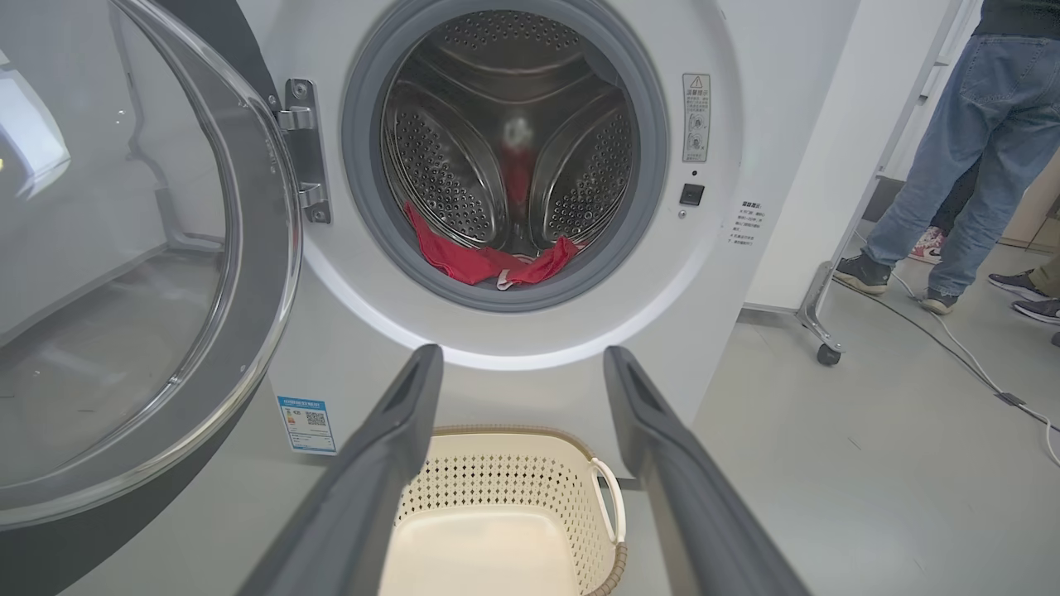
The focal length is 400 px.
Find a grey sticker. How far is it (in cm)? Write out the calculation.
Pixel: (697, 81)
Opposite edges: (696, 74), (696, 161)
Size in the image = 161 - 74 = 87 px
True size ~ 7.8 cm
Depth = focal length * true size / size in the image = 400 * 7.8 / 87 = 35.9 cm
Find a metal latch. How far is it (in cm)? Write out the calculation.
Pixel: (296, 118)
Opposite edges: (292, 79), (310, 221)
Size in the image = sqrt((310 - 292)**2 + (221 - 79)**2) = 143 px
True size ~ 13.5 cm
Depth = focal length * true size / size in the image = 400 * 13.5 / 143 = 37.8 cm
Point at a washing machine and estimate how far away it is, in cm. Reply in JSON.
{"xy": [333, 135], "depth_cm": 39.6}
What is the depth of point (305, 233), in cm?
44.1
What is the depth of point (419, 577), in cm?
48.1
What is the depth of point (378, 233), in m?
0.44
